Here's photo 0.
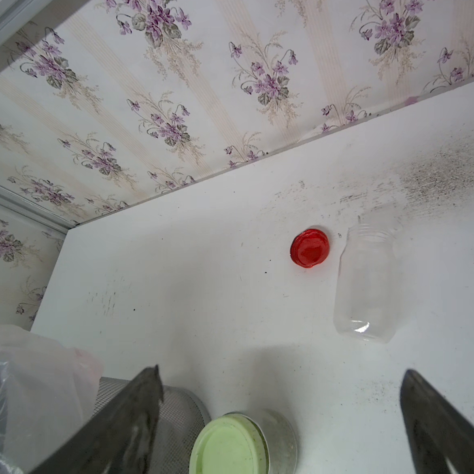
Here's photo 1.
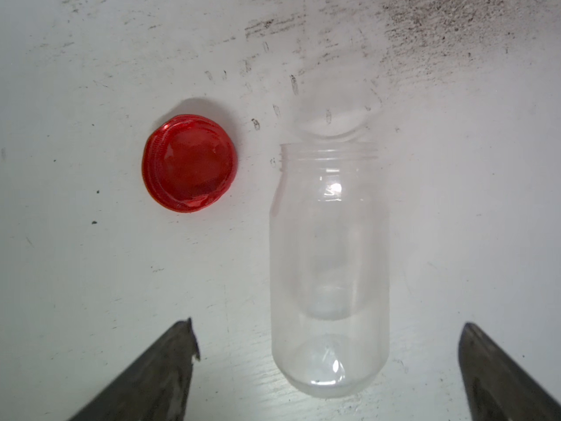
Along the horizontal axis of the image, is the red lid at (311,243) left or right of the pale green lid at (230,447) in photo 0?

right

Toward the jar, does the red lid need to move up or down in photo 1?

down

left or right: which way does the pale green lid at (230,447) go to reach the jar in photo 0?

right

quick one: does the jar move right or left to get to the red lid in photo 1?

left

